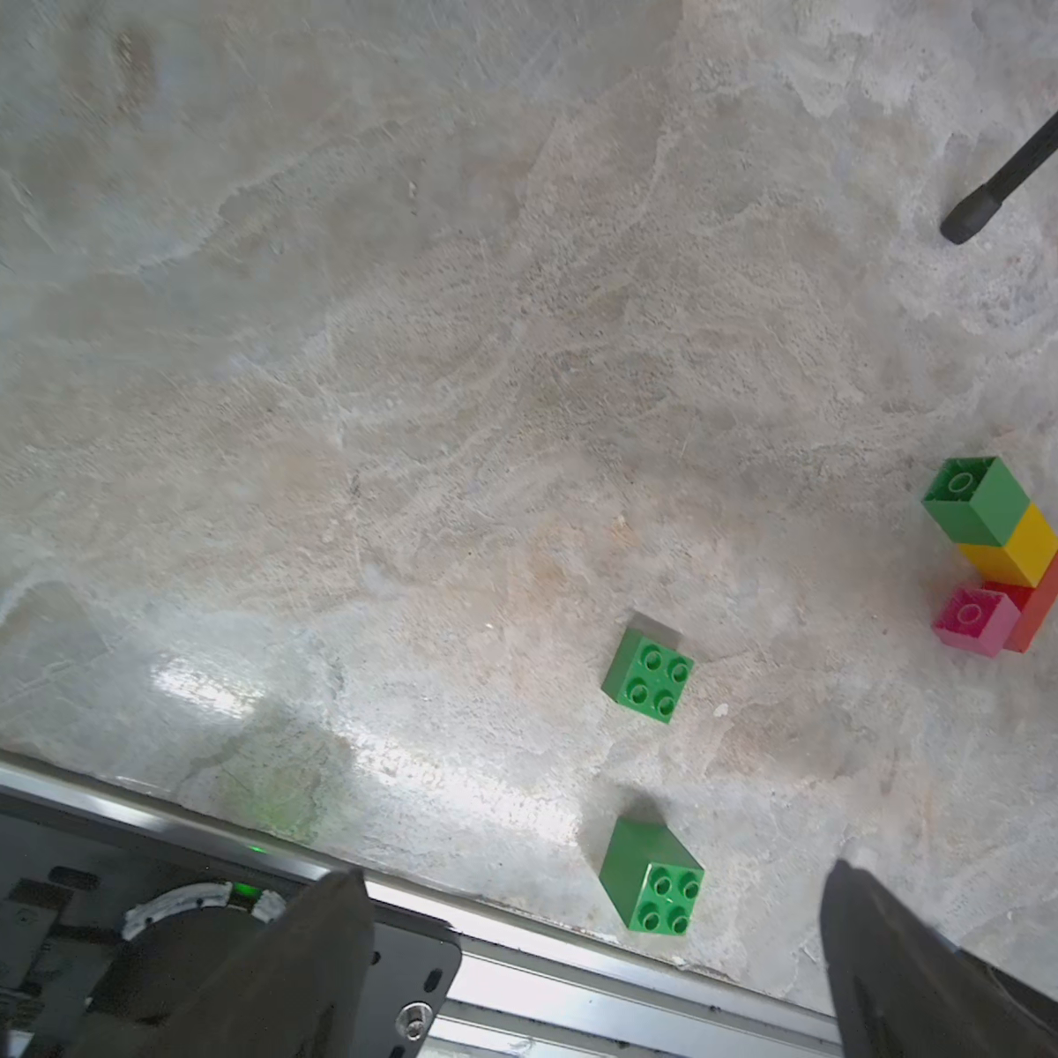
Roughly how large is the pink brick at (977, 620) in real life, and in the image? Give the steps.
Physical span ~ 3.8 cm
Edges: (961, 648), (995, 591)
Span in the image = sqrt((995 - 961)**2 + (648 - 591)**2) = 66 px
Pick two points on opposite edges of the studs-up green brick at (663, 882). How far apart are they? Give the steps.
Physical span ~ 4.7 cm
Edges: (603, 863), (697, 894)
Span in the image = sqrt((697 - 603)**2 + (894 - 863)**2) = 99 px
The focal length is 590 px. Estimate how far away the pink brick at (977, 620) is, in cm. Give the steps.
Distance from the camera = focal length * physical span / span in the image = 590 * 3.8 / 66 = 34.0 cm
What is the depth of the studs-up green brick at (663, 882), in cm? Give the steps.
Distance from the camera = focal length * physical span / span in the image = 590 * 4.7 / 99 = 28.0 cm
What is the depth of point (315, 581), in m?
0.24
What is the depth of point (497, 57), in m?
0.24
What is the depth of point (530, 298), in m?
0.26
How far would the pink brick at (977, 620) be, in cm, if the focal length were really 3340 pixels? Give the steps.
Distance from the camera = focal length * physical span / span in the image = 3340 * 3.8 / 66 = 192.3 cm
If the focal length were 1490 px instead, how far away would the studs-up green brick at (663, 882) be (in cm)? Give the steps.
Distance from the camera = focal length * physical span / span in the image = 1490 * 4.7 / 99 = 70.7 cm
